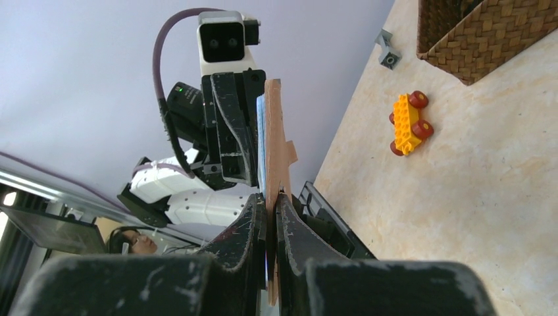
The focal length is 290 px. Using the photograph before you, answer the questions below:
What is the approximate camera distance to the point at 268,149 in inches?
4.81

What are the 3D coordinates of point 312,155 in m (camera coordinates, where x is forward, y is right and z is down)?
(0.854, 0.098, -0.015)

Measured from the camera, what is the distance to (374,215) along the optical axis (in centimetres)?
46.1

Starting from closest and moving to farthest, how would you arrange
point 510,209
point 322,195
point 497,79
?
1. point 510,209
2. point 497,79
3. point 322,195

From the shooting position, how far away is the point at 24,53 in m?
0.71

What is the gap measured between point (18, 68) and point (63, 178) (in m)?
0.30

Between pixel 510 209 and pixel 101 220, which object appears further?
pixel 101 220

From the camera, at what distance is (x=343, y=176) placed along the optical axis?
0.64 meters

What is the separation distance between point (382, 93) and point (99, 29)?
712mm

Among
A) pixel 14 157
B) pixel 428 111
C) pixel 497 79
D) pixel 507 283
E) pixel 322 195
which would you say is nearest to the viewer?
pixel 507 283

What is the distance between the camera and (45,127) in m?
0.75

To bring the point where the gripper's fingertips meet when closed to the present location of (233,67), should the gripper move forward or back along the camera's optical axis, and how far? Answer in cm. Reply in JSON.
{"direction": "forward", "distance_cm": 14.4}

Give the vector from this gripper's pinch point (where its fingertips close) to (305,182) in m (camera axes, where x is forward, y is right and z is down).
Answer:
(0.722, 0.084, 0.047)

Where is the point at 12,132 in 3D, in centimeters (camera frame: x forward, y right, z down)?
(74.7, -70.7, -7.3)

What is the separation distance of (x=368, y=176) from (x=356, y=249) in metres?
0.14

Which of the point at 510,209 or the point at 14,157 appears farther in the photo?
the point at 14,157

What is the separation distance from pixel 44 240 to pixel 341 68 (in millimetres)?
962

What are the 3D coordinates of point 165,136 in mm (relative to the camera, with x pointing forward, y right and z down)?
(782, -314, -65)

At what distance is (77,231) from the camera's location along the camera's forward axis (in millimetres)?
691

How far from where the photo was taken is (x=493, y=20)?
28.5 cm

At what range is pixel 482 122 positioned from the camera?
0.32 meters

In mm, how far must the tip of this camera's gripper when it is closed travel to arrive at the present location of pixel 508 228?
235

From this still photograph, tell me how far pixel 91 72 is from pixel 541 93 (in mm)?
888

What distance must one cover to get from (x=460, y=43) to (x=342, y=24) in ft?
1.77

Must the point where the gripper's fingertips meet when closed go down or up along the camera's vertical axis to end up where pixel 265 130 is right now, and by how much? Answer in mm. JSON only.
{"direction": "up", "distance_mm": 33}

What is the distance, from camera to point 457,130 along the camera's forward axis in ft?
1.17

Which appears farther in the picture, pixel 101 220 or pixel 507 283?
pixel 101 220
